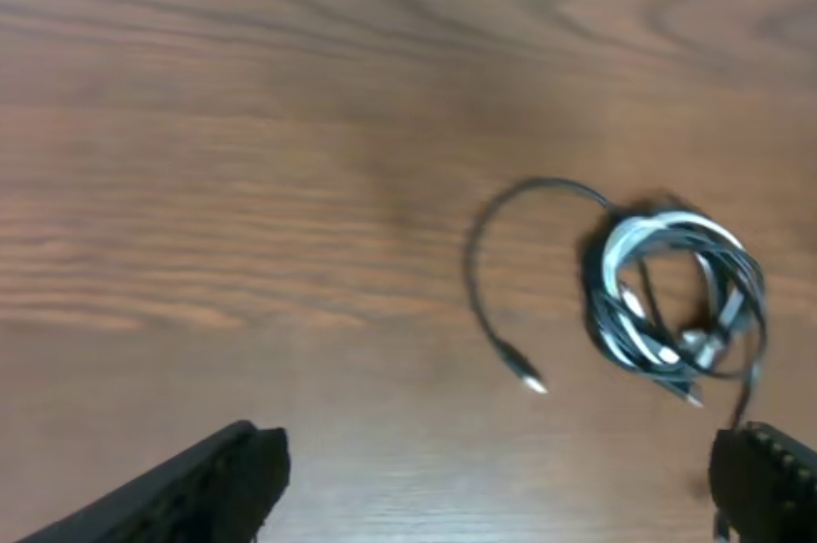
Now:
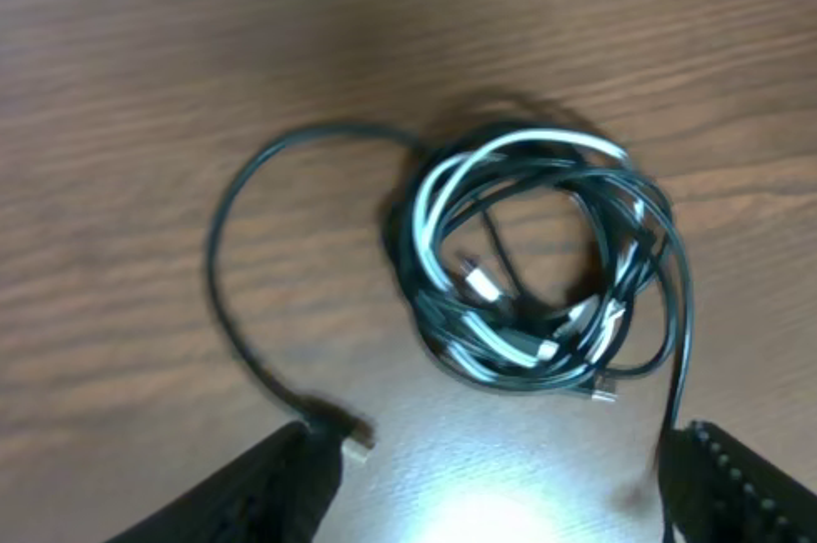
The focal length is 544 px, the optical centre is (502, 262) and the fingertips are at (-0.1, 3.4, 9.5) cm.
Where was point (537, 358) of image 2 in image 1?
[660, 359]
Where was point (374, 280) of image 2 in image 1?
[564, 283]
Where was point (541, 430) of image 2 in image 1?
[646, 413]
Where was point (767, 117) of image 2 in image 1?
out of view
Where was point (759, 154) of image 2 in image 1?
out of view
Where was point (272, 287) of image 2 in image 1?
[503, 269]
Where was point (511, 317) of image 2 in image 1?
[647, 329]
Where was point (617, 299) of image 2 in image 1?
[719, 336]
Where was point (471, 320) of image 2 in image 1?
[626, 321]
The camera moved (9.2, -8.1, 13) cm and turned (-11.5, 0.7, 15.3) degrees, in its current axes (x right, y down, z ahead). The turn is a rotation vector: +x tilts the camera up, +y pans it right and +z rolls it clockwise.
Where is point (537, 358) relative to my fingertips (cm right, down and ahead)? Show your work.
Match in image 1: (660, 359)
Lens distortion: small
With the camera's turn undone = (660, 359) rotated by (11.5, -0.7, -15.3) degrees = (657, 206)
Shift in y = 206 - 358 = -152 px
Pixels from centre = 206 - 262 = -56 px
Depth = (focal length * move down - pixels from centre * move ahead) / shift = (544 * (-8.1) - (-56) * 13) / (-152) = (-4406.4 - (-728)) / (-152) = -3678.4 / (-152) = 24.2 cm
Right of the camera = (x - centre x) * depth / focal length = (537 - 502) * 24.2 / 544 = 1.6 cm
Down from the camera = (y - centre y) * depth / focal length = (358 - 262) * 24.2 / 544 = 4.3 cm
From the fingertips = (right, down, depth) - fingertips = (1.6, 4.3, 24.2) - (-0.1, 3.4, 9.5) = (1.7, 0.9, 14.7) cm
Between the fingers? no
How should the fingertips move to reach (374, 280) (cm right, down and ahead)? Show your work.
Match in image 1: (564, 283)
Lens distortion: small
With the camera's turn undone = (564, 283) rotated by (11.5, -0.7, -15.3) degrees = (547, 158)
Shift in x = 547 - 374 = 173 px
Pixels from centre = 547 - 502 = 45 px
Depth = (focal length * move right - pixels from centre * move ahead) / shift = (544 * 9.2 - 45 * 13) / 173 = (5004.8 - 585) / 173 = 4419.8 / 173 = 25.5 cm
Right of the camera = (x - centre x) * depth / focal length = (374 - 502) * 25.5 / 544 = -6.0 cm
Down from the camera = (y - centre y) * depth / focal length = (280 - 262) * 25.5 / 544 = 0.8 cm
From the fingertips = (right, down, depth) - fingertips = (-6.0, 0.8, 25.5) - (-0.1, 3.4, 9.5) = (-5.9, -2.6, 16.0) cm
Between the fingers? no
